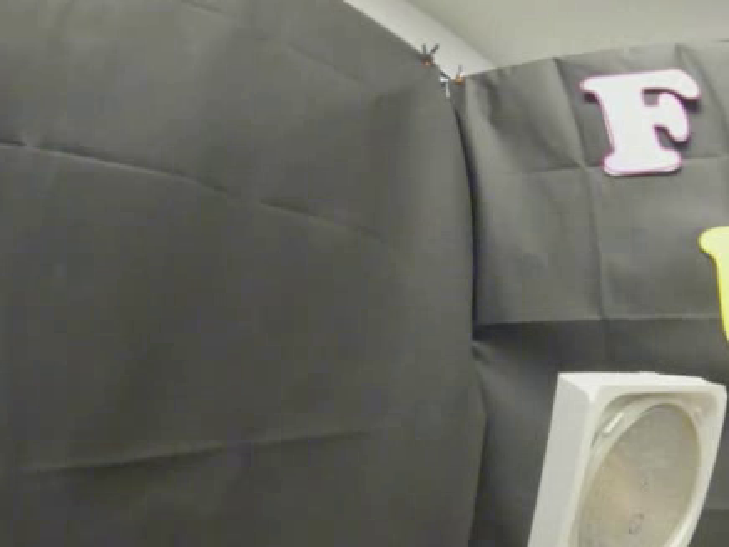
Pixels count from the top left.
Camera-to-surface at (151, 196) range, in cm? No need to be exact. 67
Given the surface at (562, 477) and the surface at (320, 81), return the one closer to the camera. surface at (562, 477)
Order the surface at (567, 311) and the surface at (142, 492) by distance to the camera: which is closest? surface at (142, 492)
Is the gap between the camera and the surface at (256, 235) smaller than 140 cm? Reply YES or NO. YES
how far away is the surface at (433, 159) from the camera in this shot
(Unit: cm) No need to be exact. 130
